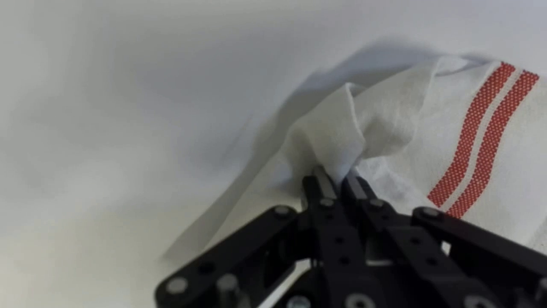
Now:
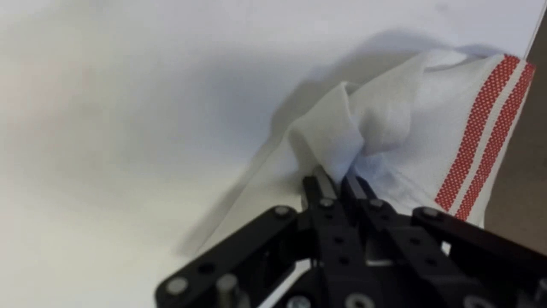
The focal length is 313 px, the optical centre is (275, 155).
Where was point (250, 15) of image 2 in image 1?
out of view
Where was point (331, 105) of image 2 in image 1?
moved
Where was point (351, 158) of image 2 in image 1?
moved
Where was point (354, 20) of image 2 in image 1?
out of view
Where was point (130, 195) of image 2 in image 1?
out of view
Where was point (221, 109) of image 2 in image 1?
out of view
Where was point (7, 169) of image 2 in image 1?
hidden
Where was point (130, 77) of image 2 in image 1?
out of view
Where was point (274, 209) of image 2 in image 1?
on the gripper
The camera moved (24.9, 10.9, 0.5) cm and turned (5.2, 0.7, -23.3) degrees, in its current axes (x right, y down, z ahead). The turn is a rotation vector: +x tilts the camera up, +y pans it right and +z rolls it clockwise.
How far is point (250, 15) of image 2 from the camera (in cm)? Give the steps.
In image 1: out of view, so can't triangulate
Depth ≈ 15.8 cm
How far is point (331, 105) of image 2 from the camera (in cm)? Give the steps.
In image 1: it moved, so can't triangulate
Depth ≈ 15.4 cm
